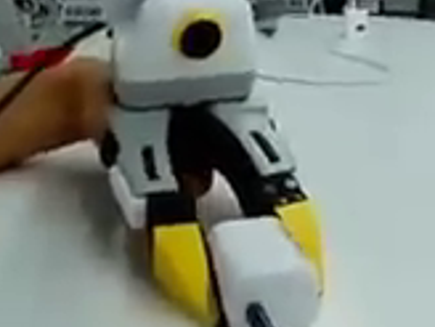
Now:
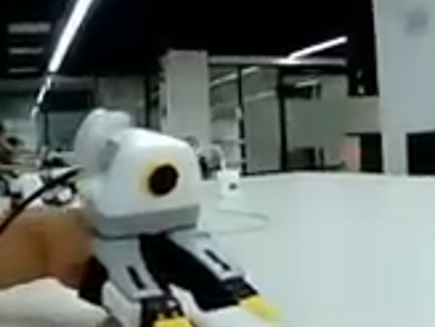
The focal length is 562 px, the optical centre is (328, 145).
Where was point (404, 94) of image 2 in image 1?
out of view
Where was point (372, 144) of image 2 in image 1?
out of view
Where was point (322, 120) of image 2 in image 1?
out of view
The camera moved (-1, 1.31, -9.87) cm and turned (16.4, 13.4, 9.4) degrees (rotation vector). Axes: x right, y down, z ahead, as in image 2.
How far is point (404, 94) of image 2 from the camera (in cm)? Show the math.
In image 1: out of view, so can't triangulate
Estimated depth: about 357.0 cm
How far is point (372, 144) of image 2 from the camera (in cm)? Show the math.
In image 1: out of view, so can't triangulate
Estimated depth: about 403.4 cm
